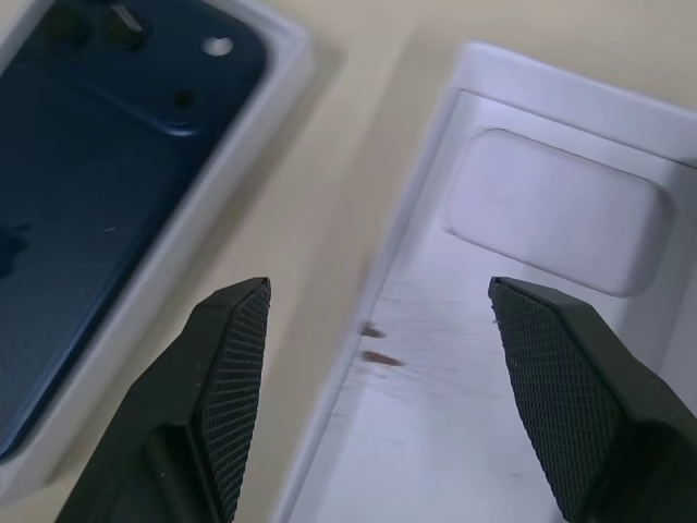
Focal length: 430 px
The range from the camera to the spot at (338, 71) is 156 mm.
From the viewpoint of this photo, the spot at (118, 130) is 141 mm away.
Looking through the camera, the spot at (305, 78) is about 155 mm away.
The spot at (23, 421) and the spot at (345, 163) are 129 mm apart.
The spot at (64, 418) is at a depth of 136 mm.
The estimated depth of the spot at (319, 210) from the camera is 151 mm.
